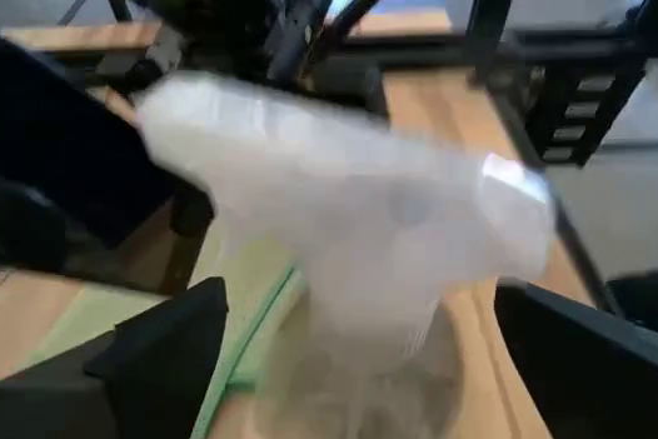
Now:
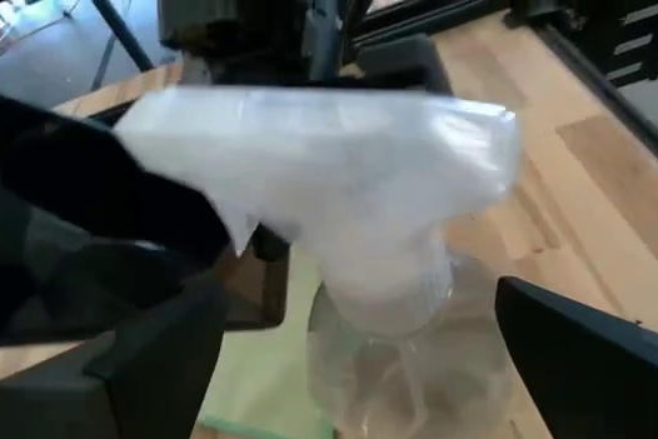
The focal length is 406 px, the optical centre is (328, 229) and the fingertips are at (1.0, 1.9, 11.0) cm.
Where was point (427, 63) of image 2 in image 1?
[376, 92]
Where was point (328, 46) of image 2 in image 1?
[292, 52]
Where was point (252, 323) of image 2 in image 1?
[147, 289]
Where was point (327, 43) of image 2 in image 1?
[292, 48]
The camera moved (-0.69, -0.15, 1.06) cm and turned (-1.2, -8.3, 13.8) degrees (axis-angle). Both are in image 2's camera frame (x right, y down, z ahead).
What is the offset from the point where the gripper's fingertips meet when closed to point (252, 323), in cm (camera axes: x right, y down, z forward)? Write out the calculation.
In image 1: (147, 289)
Lens distortion: too large to triangulate
Depth by eye ≈ 20.7 cm
Right of the camera = (x - centre x) * depth / focal length = (252 - 328) * 20.7 / 406 = -3.9 cm
Down from the camera = (y - centre y) * depth / focal length = (323 - 229) * 20.7 / 406 = 4.8 cm
From the fingertips = (right, down, depth) - fingertips = (-3.9, 4.8, 20.7) - (1.0, 1.9, 11.0) = (-4.9, 2.9, 9.7) cm
If I closed now, would that point be between the fingertips? no
